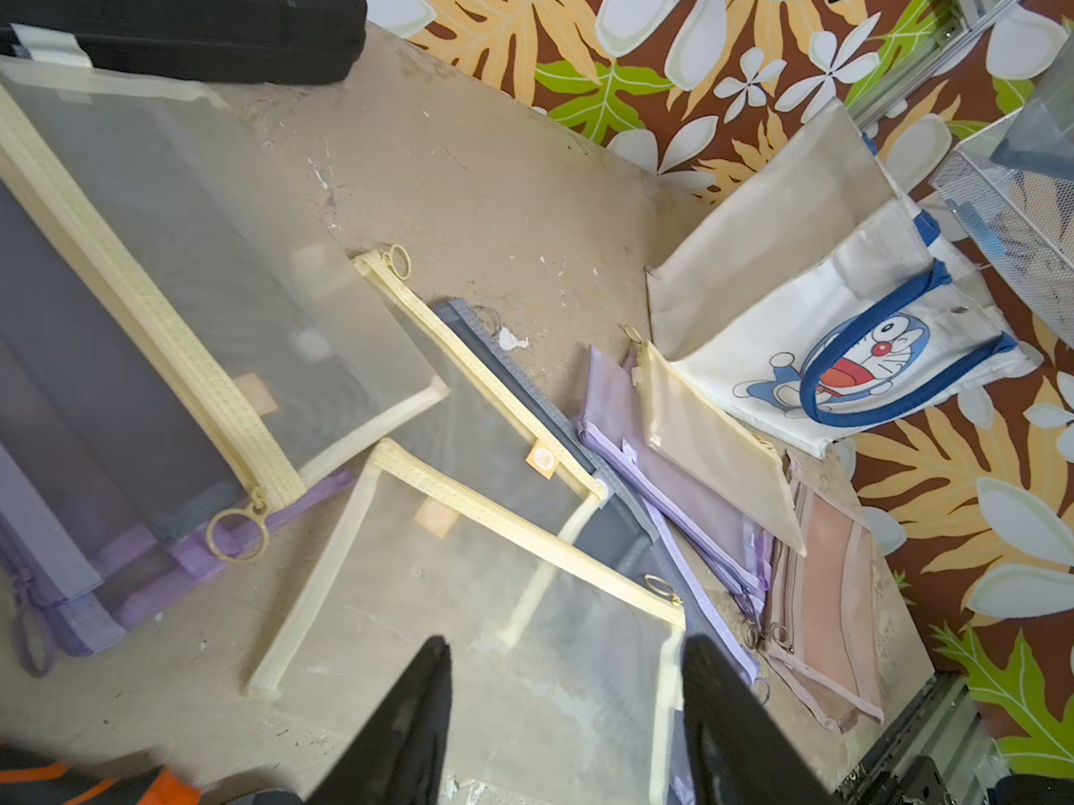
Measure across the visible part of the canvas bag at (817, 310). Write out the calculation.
Actual span: about 28.7 cm
Opposite edges: (727, 199), (903, 415)
Apparent span = sqrt((903 - 727)^2 + (415 - 199)^2) = 279 px
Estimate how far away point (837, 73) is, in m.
0.68
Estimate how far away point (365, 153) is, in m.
0.37
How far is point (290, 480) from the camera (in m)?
0.21
